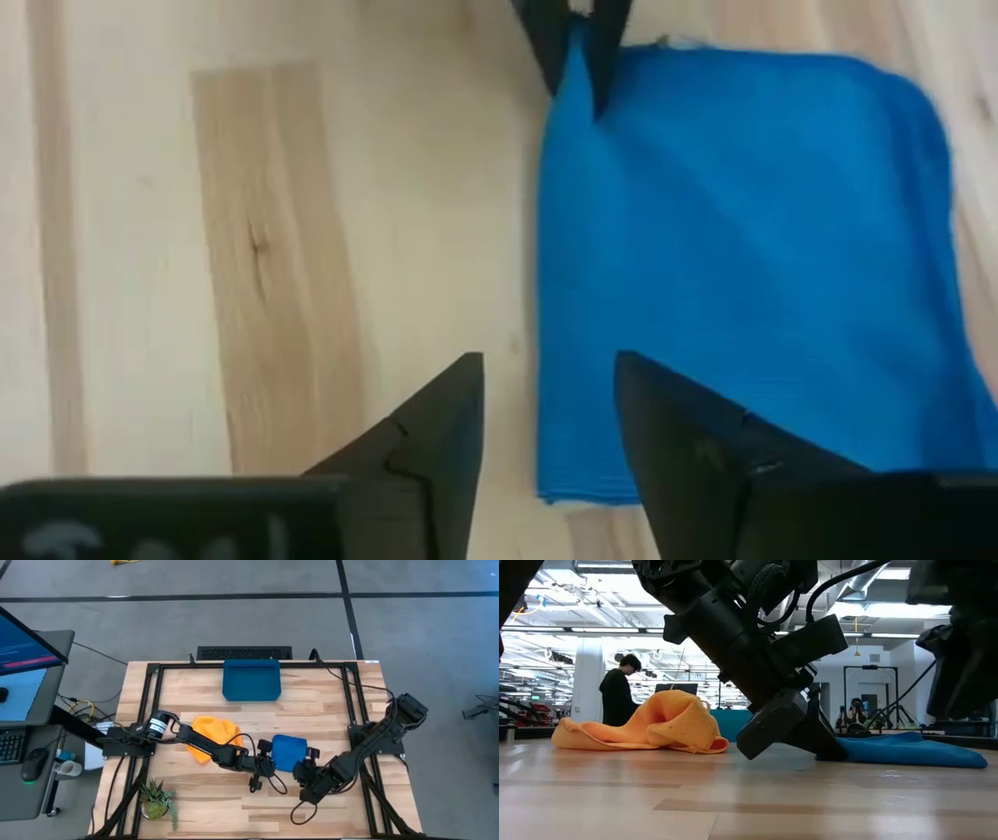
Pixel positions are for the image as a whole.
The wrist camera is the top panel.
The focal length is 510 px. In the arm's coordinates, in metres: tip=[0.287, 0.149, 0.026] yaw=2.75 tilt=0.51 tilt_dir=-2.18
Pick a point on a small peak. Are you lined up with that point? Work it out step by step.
Small peak: at (588, 77)
Spot straight below the gripper: (518, 364)
Gap right in the picture: about 0.022 m
Gap up in the picture: about 0.091 m
Picture right, in the arm's axes = (cos(yaw), sin(yaw)) = (cos(2.75), sin(2.75)) = (-0.924, 0.382)
Picture up, in the arm's axes = (-sin(yaw), cos(yaw)) = (-0.382, -0.924)
Move = gap right * picture right + gap up * picture up = 0.022 * (-0.924, 0.382) + 0.091 * (-0.382, -0.924) = (-0.055, -0.076) m
Target = tip + move = (0.287, 0.149) + (-0.055, -0.076) = (0.232, 0.073) m
Length of the move = sqrt((-0.055)^2 + (-0.076)^2) = 0.094 m
Lined up (within 0.02 m)? 0.094 >= 0.02, so no
